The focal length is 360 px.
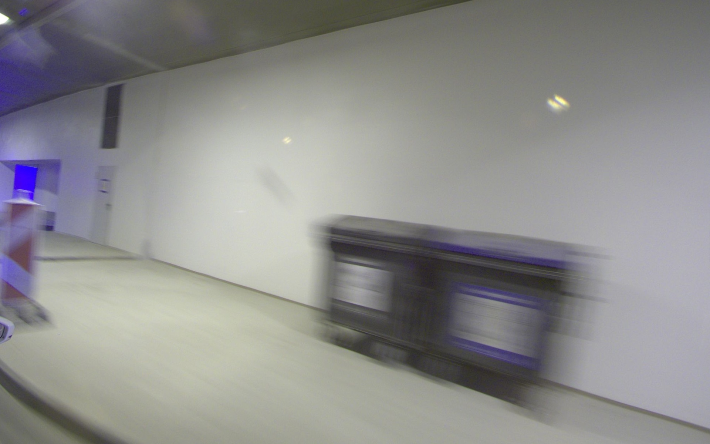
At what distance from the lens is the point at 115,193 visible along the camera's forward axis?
31.1 feet

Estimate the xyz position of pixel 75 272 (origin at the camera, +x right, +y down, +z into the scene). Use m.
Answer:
(-4.79, 0.67, 6.22)

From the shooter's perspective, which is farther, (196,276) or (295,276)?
(196,276)

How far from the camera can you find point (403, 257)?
3.62 metres

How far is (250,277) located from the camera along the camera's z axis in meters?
6.52

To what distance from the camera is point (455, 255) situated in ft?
11.3

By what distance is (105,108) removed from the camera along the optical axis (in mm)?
10065

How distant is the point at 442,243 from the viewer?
351 cm

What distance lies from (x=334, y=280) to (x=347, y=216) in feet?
2.66

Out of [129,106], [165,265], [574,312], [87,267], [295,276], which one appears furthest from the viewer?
[129,106]

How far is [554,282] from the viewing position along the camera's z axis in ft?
9.86

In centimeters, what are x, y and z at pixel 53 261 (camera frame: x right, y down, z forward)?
(-602, 56, 724)

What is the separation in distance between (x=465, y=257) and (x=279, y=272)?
11.9 ft

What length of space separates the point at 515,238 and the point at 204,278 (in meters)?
5.78

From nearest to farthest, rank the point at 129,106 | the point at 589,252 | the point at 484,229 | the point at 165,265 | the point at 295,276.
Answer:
1. the point at 589,252
2. the point at 484,229
3. the point at 295,276
4. the point at 165,265
5. the point at 129,106

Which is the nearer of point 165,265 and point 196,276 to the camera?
point 196,276

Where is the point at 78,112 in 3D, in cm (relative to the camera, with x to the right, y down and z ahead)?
(-851, -352, 1116)

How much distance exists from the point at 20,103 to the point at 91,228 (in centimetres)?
771

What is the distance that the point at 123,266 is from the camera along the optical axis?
23.8 ft

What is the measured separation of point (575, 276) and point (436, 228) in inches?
78.1

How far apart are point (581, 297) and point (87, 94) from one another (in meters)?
13.3

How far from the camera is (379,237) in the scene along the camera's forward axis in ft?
12.2
